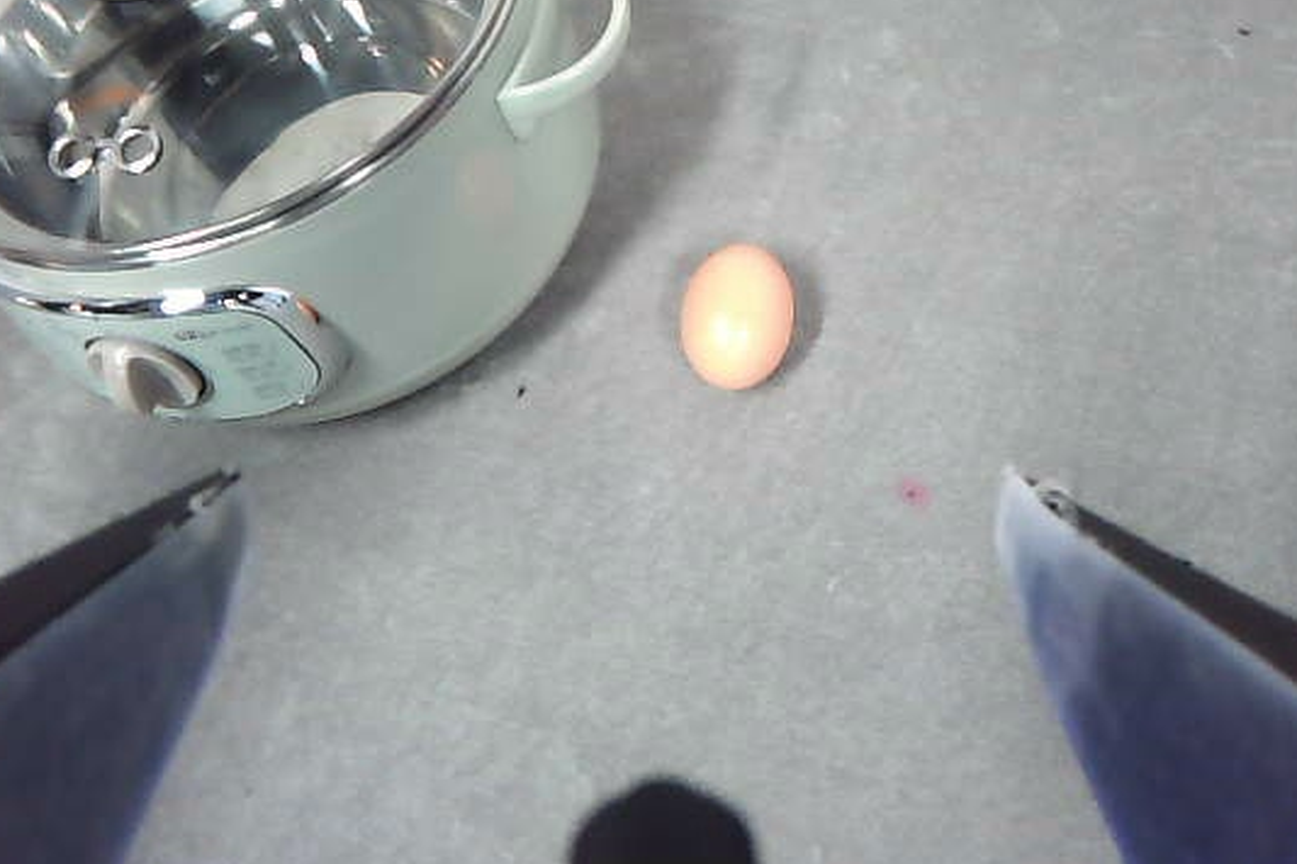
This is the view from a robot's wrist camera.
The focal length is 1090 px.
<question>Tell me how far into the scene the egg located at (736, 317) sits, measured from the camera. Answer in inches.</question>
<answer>16.0 in</answer>
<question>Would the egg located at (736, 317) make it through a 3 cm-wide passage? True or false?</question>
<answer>false</answer>
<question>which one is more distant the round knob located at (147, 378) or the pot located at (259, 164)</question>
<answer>the pot</answer>
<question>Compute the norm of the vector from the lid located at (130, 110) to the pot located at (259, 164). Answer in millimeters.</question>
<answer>57 mm</answer>
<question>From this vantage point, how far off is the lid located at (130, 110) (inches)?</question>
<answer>18.7 in</answer>
